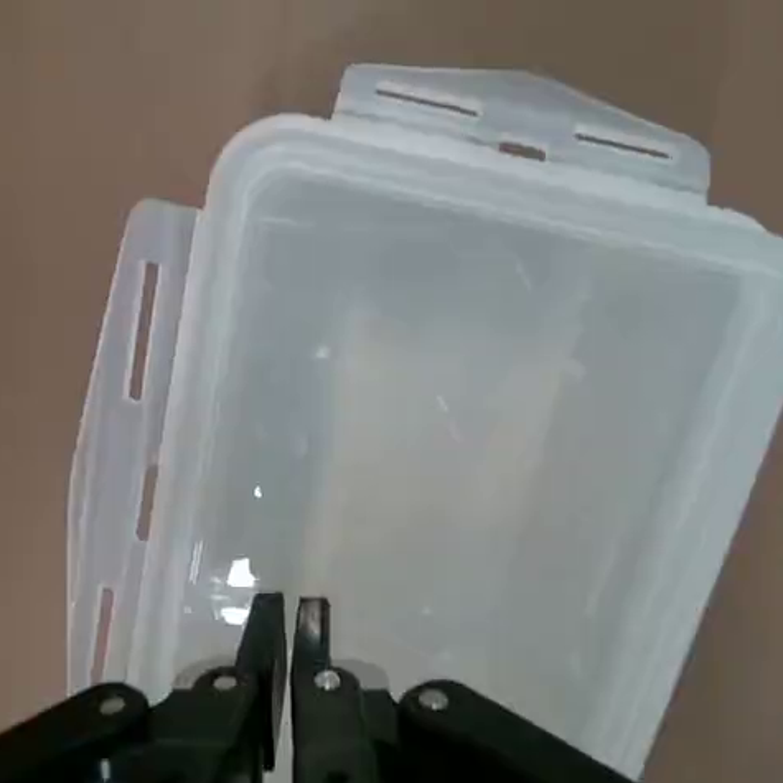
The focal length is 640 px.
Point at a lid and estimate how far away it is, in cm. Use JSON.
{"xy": [480, 378], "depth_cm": 28.1}
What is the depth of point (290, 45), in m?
0.253
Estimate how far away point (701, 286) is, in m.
0.231
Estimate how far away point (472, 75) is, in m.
0.253
